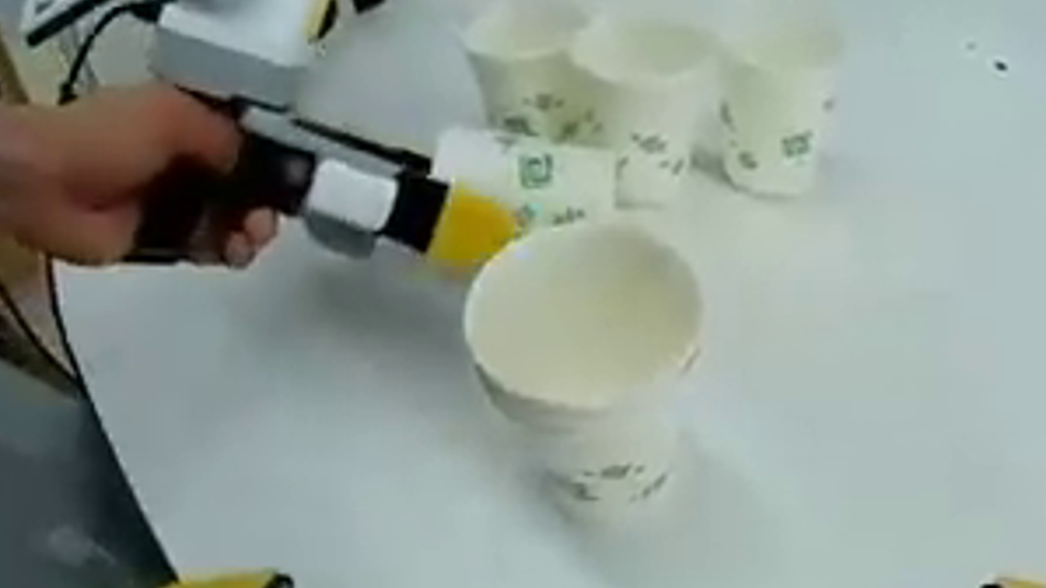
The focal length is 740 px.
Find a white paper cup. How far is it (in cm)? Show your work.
Position in the image: (582, 323)
Endpoints: (477, 367), (687, 367)
Span in pixels = 687 − 477 = 210 px
Real span ≈ 5.9 cm
Distance = focal length × real span ÷ span in pixels = 740 × 5.9 ÷ 210 = 20.8 cm
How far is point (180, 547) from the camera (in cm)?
25.2
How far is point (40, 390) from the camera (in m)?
0.292
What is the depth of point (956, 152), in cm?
43.1
